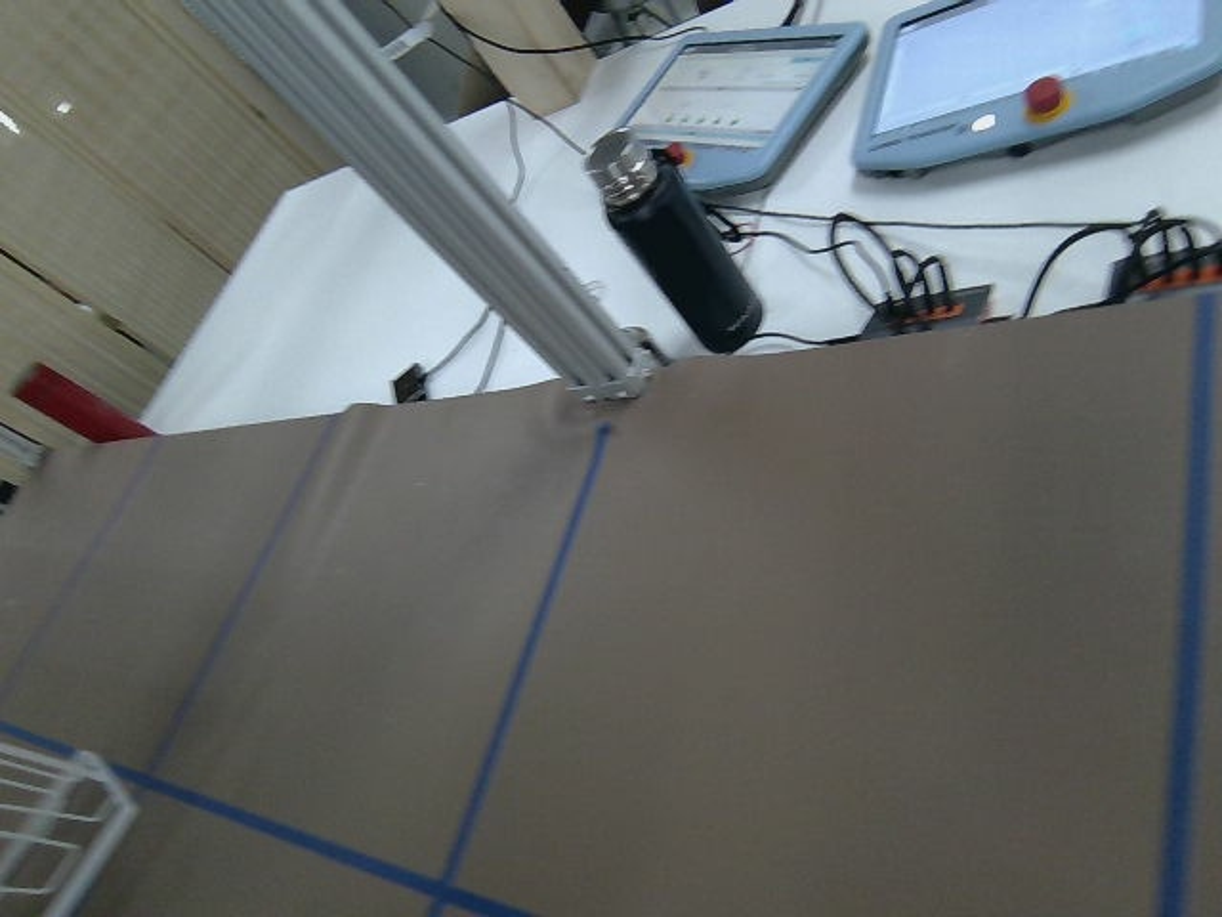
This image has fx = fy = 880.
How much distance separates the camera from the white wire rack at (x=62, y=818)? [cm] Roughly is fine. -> About 84 cm.
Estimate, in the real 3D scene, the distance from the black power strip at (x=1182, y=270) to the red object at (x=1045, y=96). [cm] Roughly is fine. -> About 21 cm.
